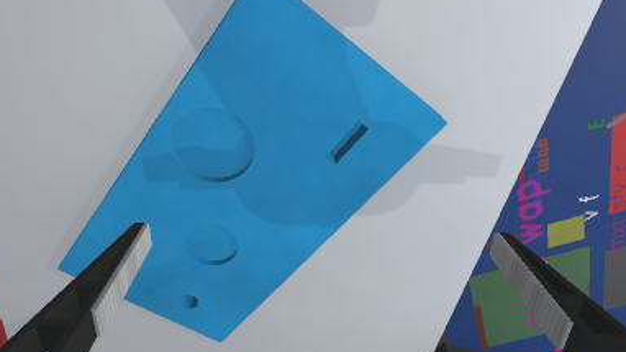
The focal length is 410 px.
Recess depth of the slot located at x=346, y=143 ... 0.8 cm
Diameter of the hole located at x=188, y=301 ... 1.2 cm
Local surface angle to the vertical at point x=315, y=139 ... 90°
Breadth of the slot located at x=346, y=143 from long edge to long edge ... 0.6 cm
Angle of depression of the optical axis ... 58°
